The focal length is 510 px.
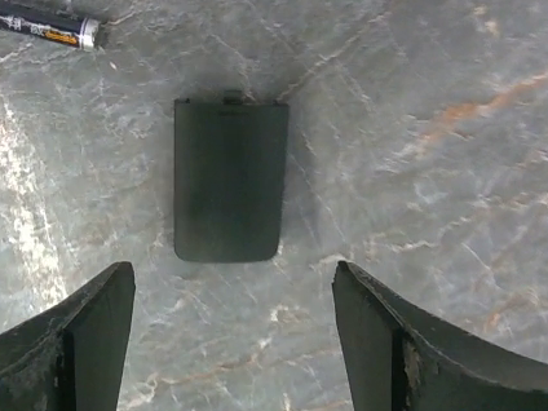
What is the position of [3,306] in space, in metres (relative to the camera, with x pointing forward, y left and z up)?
(0.178, 0.099, -0.037)

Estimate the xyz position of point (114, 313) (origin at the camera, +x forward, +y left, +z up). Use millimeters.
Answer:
(125, 40, -27)

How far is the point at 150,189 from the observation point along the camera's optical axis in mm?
174

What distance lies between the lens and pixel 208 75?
0.545ft

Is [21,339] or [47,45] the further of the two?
[47,45]

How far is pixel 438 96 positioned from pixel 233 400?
0.142 m

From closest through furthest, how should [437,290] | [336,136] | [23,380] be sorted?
[23,380] → [336,136] → [437,290]

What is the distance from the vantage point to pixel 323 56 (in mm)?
171

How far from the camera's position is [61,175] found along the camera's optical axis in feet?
0.549

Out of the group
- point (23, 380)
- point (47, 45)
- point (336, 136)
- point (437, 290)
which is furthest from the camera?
point (437, 290)

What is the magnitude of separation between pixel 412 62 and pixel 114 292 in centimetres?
12.4

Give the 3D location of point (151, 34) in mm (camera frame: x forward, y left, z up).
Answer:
(159, 39, 55)

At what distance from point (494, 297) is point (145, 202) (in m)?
0.145

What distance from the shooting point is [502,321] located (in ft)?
0.707

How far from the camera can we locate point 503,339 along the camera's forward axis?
0.219m

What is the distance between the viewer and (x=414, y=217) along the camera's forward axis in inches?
7.65

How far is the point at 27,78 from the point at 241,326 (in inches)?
4.60

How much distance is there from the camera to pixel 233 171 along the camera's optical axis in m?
0.171

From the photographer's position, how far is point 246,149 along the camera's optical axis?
6.67 inches

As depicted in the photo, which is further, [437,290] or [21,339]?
[437,290]

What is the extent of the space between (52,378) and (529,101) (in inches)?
7.08

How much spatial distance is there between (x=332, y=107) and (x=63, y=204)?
9.9cm

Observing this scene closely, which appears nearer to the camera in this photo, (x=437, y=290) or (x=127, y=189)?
(x=127, y=189)
